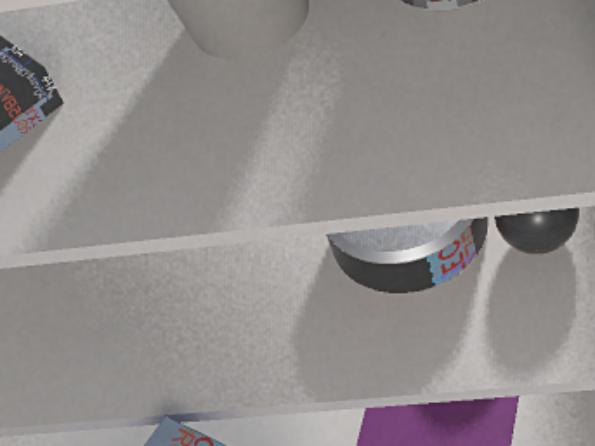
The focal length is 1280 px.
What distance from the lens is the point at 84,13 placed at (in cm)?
64.8

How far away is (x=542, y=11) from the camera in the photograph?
56.9 centimetres

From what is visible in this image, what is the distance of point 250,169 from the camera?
55.1cm

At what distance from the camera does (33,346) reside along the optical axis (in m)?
0.702

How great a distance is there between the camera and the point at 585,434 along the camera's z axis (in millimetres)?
740

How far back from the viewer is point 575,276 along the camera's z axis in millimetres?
643
